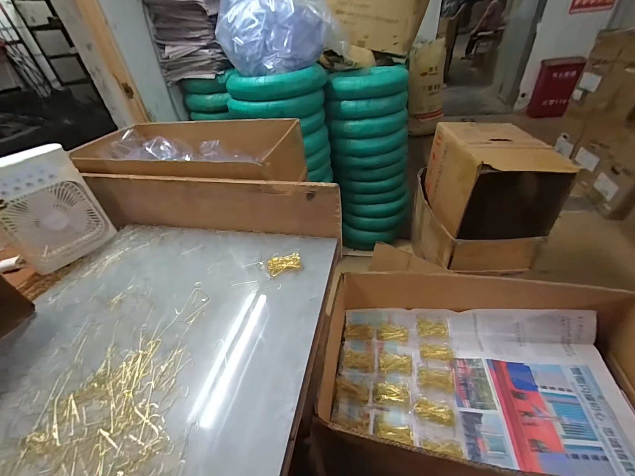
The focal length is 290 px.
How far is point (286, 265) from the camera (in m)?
0.60
